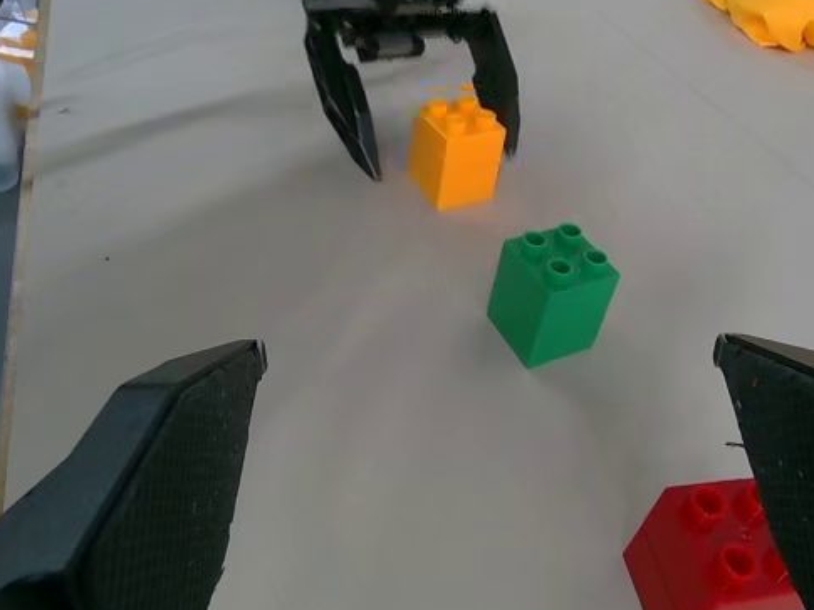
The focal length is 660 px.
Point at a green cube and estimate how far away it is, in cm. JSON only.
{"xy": [551, 293], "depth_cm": 22.8}
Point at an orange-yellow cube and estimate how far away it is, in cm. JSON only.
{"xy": [455, 153], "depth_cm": 30.0}
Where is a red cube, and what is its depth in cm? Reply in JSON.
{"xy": [712, 567], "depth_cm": 15.8}
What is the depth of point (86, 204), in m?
0.284
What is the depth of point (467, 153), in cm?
30.3
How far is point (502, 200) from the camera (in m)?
0.327
